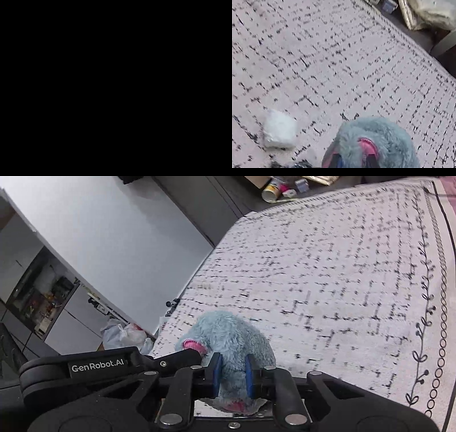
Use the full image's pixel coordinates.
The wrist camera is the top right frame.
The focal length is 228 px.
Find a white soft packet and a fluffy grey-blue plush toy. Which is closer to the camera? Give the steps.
White soft packet: pixel (280, 130), depth: about 26.7 cm
Fluffy grey-blue plush toy: pixel (382, 137), depth: about 16.2 cm
Compare the depths: 16.2 < 26.7
Closer: fluffy grey-blue plush toy
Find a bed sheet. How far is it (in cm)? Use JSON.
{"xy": [296, 48], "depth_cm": 38.9}
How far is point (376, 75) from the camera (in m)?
0.459
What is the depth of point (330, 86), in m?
0.377
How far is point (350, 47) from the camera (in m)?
0.477
